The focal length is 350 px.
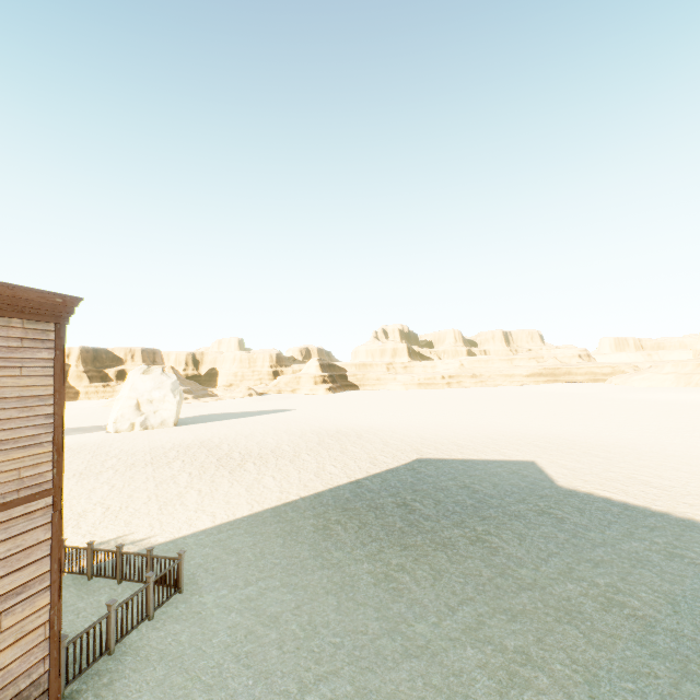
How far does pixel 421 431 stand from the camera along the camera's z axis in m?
31.3

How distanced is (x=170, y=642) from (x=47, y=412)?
17.8 ft

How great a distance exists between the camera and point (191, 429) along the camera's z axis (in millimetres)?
37500

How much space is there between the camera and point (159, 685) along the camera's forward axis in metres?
6.36

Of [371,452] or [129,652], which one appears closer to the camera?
[129,652]

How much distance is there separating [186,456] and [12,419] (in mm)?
21030

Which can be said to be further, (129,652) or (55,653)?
(129,652)

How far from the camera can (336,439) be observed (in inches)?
1147

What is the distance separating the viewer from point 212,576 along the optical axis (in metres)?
9.73

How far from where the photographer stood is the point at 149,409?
3909 cm

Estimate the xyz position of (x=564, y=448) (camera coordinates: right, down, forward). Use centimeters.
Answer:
(1411, 650, 2298)

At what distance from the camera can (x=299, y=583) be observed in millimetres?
9281

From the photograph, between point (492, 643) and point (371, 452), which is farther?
point (371, 452)

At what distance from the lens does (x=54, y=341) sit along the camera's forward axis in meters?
6.22

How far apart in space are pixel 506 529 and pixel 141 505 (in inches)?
587

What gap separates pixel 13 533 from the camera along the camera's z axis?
5.50m

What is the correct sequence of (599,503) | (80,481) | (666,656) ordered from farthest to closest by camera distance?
(80,481) > (599,503) > (666,656)

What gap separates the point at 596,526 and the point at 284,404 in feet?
186

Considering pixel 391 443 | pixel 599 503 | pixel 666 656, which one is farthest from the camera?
pixel 391 443

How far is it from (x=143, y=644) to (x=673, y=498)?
1866 centimetres

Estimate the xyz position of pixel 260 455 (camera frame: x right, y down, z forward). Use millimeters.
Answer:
(-6152, 7285, 24156)

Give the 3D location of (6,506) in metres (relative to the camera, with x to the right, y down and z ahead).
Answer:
(-5.31, 2.42, 5.40)

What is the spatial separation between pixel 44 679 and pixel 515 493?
15505 mm
